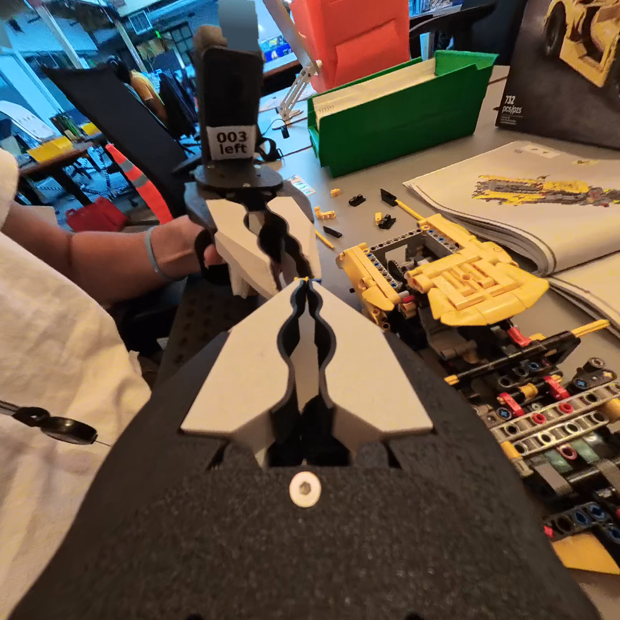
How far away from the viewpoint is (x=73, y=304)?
9.89 inches

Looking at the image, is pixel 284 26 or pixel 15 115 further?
pixel 15 115

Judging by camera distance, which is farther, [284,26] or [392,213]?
[284,26]

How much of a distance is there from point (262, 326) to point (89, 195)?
477.7cm

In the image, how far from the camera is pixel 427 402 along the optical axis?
7.0 centimetres

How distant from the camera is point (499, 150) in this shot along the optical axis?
1.319ft

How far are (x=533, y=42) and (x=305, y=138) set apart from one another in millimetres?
495

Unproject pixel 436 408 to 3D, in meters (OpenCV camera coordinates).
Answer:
(0.033, 0.026, 0.069)

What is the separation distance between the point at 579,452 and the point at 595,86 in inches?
17.76

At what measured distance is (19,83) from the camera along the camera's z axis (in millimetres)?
3953

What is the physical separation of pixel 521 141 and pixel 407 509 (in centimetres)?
56.5

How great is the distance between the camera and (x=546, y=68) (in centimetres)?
36.3

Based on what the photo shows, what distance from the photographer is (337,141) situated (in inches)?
17.63

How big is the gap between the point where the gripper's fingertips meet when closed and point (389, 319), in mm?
112

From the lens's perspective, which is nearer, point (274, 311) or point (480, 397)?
point (274, 311)

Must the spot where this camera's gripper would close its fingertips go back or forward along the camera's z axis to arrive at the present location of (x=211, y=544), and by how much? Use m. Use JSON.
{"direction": "back", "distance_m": 0.109}

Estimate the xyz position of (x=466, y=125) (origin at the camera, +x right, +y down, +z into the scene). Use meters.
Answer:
(0.274, -0.324, 0.457)

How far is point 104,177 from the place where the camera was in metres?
3.894

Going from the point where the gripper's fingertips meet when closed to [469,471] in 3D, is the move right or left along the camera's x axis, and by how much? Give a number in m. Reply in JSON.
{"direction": "right", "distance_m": 0.035}

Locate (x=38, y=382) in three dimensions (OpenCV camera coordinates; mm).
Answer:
(-211, 57, 203)

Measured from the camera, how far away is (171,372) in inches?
9.82

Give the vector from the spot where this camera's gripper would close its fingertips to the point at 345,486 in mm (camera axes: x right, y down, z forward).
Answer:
(8, 49, -102)

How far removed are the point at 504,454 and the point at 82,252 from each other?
45.1 cm

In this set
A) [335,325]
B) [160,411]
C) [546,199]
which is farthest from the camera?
[546,199]

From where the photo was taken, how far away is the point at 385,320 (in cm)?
23.0

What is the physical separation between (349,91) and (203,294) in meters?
0.547

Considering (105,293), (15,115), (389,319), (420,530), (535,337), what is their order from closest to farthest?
1. (420,530)
2. (535,337)
3. (389,319)
4. (105,293)
5. (15,115)
